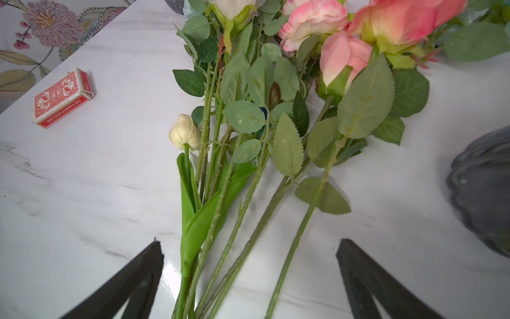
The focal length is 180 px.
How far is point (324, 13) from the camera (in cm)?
17.7
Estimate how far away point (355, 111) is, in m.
0.135
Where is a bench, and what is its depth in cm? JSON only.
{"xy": [82, 193], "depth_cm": 24.1}
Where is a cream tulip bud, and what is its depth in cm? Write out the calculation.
Pixel: (184, 132)
Edges: (170, 131), (200, 133)
Size in the image = sqrt((200 - 170)**2 + (133 - 131)**2) = 30 px
Physical size ~ 3.5 cm
Depth = focal length * physical size / size in the image = 180 * 3.5 / 30 = 21.0 cm
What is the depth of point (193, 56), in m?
0.229
